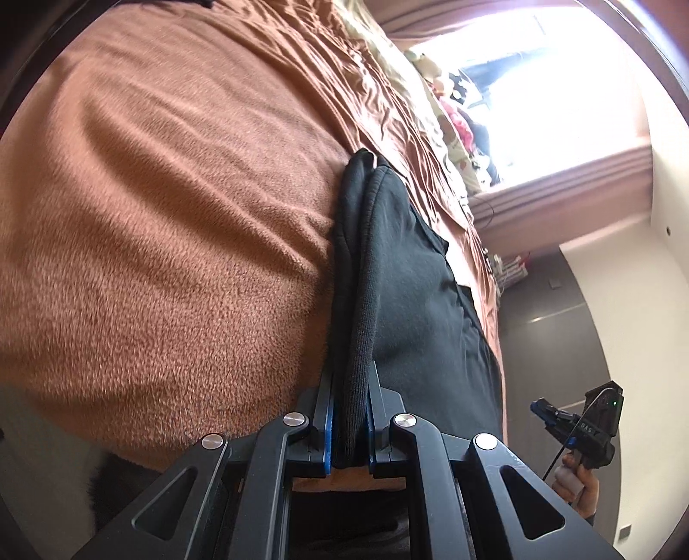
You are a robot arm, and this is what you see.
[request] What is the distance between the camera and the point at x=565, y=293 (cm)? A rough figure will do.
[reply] 147 centimeters
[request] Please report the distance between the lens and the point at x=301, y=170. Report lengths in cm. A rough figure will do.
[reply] 17 centimeters
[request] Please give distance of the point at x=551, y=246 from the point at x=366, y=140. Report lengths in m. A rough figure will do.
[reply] 2.12 meters
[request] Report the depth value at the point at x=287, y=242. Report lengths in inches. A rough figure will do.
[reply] 5 inches
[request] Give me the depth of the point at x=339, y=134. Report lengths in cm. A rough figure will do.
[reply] 24 centimeters
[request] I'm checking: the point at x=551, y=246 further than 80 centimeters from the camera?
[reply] yes
